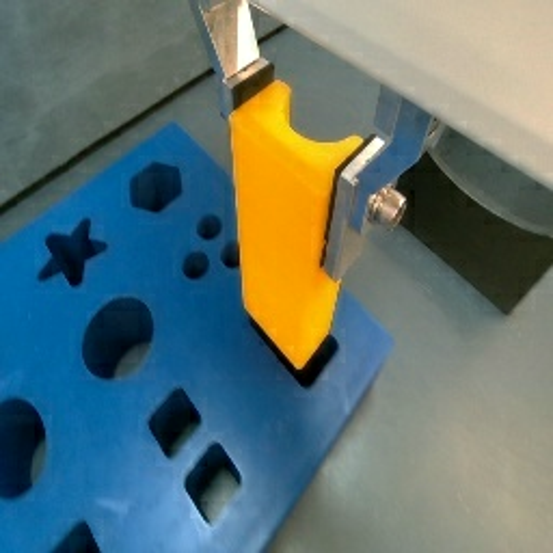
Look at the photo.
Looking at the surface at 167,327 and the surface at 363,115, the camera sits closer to the surface at 167,327.
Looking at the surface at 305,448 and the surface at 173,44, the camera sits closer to the surface at 305,448.
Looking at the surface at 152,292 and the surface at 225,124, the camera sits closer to the surface at 152,292.
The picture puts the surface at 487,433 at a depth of 23.3cm.
